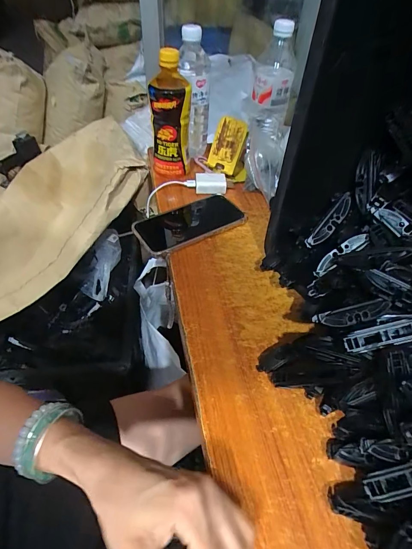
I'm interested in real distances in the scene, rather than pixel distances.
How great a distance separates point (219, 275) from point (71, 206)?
504mm

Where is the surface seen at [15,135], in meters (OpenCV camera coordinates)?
(-0.709, -0.517, 1.181)

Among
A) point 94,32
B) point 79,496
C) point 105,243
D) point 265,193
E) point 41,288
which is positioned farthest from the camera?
point 94,32

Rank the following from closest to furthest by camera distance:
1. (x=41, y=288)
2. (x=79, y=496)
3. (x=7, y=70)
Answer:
(x=79, y=496) → (x=41, y=288) → (x=7, y=70)

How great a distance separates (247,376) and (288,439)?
0.07 m

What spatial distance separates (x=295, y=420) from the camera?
306mm

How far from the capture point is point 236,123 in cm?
54.1

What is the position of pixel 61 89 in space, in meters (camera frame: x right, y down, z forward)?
(-0.533, -0.685, 1.174)

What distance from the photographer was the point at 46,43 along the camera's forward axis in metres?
1.69

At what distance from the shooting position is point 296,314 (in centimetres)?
39.0

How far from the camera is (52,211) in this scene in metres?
0.75

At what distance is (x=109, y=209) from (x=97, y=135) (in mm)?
199

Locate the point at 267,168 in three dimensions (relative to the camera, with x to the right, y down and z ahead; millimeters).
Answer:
(112, -193, 576)

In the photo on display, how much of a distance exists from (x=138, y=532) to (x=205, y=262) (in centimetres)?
31.0

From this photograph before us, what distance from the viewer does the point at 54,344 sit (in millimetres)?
742

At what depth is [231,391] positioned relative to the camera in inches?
12.64

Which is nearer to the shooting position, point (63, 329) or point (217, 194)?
point (217, 194)

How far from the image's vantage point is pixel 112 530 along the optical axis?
0.20 meters

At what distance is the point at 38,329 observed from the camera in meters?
0.75

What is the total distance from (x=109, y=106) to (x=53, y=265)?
840mm

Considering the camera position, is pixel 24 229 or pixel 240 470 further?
pixel 24 229

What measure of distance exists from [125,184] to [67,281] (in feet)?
1.01

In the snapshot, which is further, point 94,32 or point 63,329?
point 94,32
